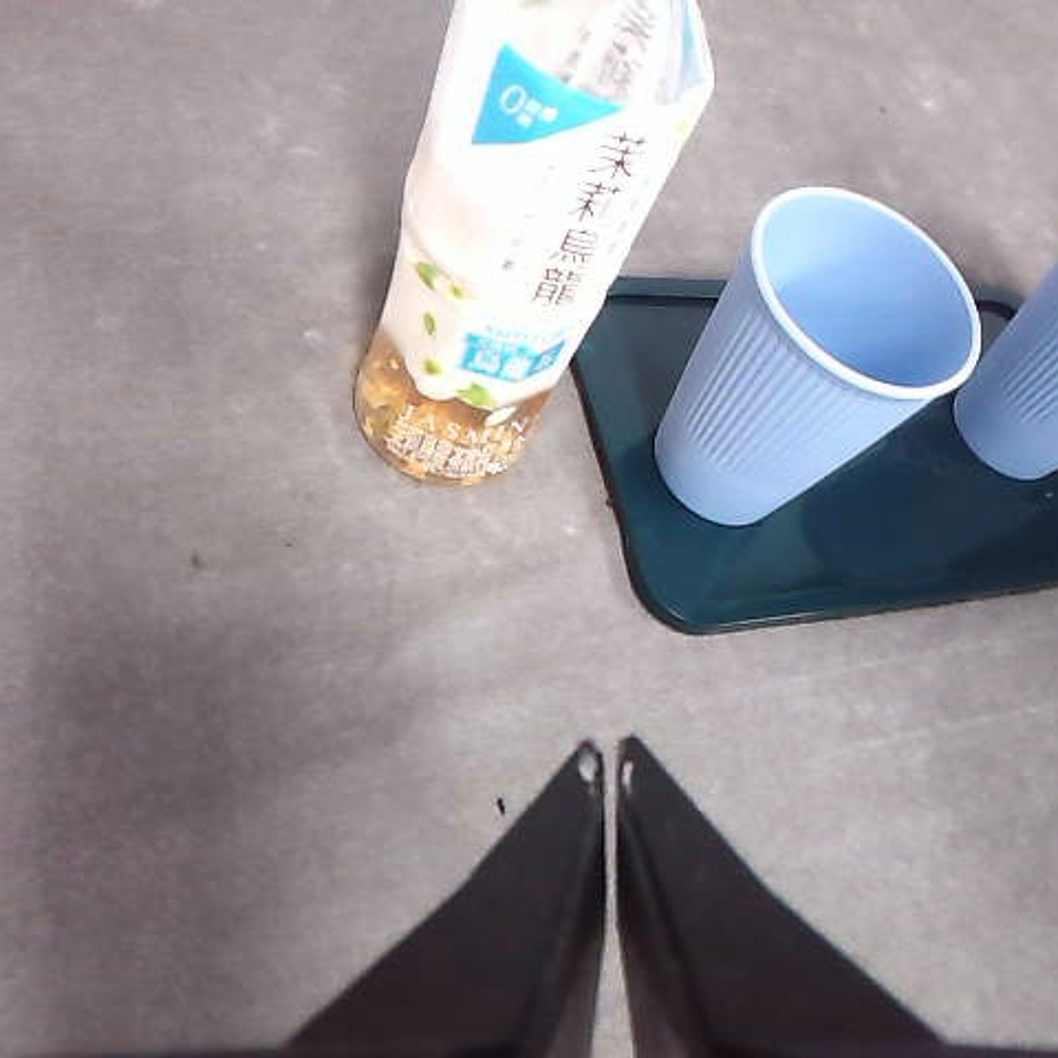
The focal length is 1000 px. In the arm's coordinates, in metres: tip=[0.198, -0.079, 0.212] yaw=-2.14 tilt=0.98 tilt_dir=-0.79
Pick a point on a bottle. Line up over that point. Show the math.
Bottle: at (567, 104)
Where the gripper would land: (400, 1013)
Error right in the picture ≈ -0.005 m, ignoring height (the point only appears right of the landing spot because of the viewpoint)
Error up in the picture ≈ 0.160 m
Picture right, in the arm's axes = (cos(yaw), sin(yaw)) = (cos(-2.14), sin(-2.14)) = (-0.539, -0.842)
Picture up, in the arm's axes = (-sin(yaw), cos(yaw)) = (0.842, -0.539)
Move = error right × picture right + error up × picture up = -0.005 × (-0.539, -0.842) + 0.160 × (0.842, -0.539) = (0.137, -0.082) m
Goal = tip + move = (0.198, -0.079) + (0.137, -0.082) = (0.335, -0.161) m
Length of the move = √(0.137² + (-0.082)²) = 0.160 m
Lined up to begin with (within 0.02 m)? 0.160 ≥ 0.02, so no
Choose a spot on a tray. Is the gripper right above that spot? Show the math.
Tray: at (915, 527)
Where the gripper would land: (400, 1013)
Error right in the picture ≈ 0.193 m
Error up in the picture ≈ 0.190 m
Picture right, in the arm's axes = (cos(yaw), sin(yaw)) = (cos(-2.14), sin(-2.14)) = (-0.539, -0.842)
Picture up, in the arm's axes = (-sin(yaw), cos(yaw)) = (0.842, -0.539)
Move = error right × picture right + error up × picture up = 0.193 × (-0.539, -0.842) + 0.190 × (0.842, -0.539) = (0.056, -0.265) m
Goal = tip + move = (0.198, -0.079) + (0.056, -0.265) = (0.254, -0.344) m
Length of the move = √(0.056² + (-0.265)²) = 0.271 m
Lined up (within 0.02 m)? 0.271 ≥ 0.02, so no
